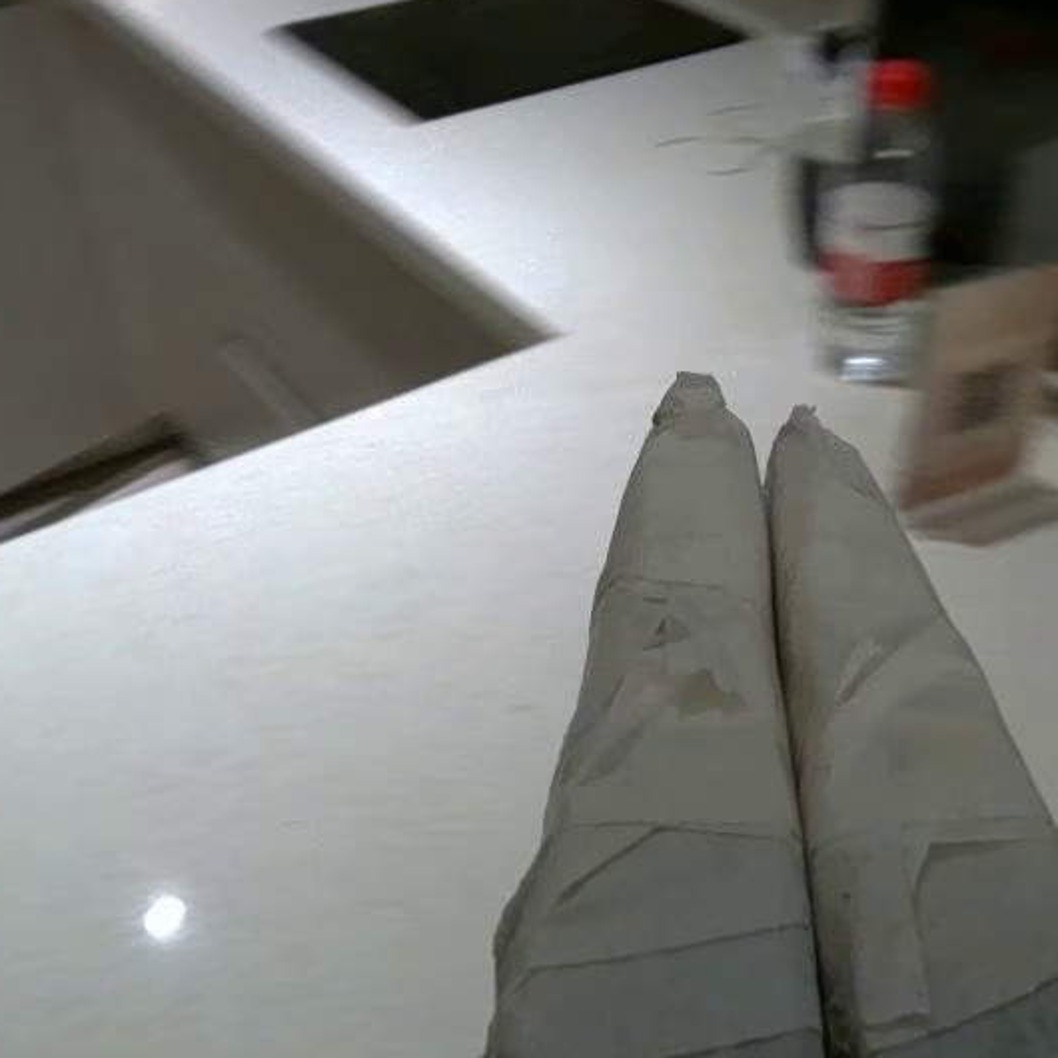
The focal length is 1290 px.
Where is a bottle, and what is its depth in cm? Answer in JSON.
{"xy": [877, 194], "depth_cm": 78.7}
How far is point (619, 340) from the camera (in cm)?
87.2
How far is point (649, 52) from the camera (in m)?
1.253
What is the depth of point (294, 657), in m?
0.645
